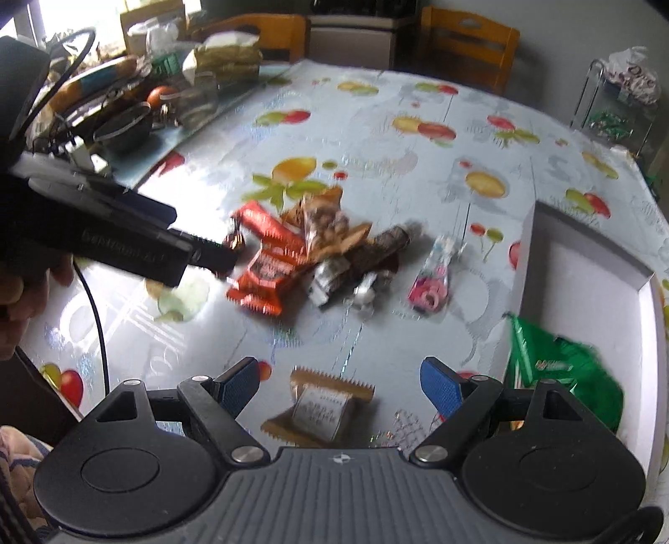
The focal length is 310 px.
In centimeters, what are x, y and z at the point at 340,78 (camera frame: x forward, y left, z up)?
(56.9, 0.3, 45.6)

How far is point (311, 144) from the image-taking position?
16.08 inches

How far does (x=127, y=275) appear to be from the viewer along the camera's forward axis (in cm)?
29.3

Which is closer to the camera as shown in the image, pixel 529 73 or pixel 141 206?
pixel 141 206

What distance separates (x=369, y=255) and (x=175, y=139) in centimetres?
44.1

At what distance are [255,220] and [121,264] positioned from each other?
215 mm

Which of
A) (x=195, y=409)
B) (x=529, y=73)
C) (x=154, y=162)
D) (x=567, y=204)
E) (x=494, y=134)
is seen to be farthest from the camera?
(x=529, y=73)

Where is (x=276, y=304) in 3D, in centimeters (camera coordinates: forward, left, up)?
(25.2, 5.4, -1.4)

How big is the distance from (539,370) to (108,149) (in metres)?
0.69

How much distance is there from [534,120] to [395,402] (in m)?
0.63

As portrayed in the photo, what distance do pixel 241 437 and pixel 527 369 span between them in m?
0.17

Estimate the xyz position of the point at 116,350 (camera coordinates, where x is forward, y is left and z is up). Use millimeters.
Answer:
(238, 217, -60)

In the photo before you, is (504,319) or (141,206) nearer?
(141,206)

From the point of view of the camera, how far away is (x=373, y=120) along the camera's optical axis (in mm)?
448

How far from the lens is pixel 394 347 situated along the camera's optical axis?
0.798 feet

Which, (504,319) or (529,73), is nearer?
(504,319)

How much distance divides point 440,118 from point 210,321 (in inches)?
18.69

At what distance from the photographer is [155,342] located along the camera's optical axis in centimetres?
24.5

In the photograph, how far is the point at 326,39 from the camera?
96.0 cm

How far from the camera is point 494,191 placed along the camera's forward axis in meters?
0.35

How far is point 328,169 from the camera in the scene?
14.74 inches

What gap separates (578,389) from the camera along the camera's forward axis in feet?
0.44

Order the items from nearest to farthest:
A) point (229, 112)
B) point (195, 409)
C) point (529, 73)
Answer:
point (195, 409) → point (229, 112) → point (529, 73)
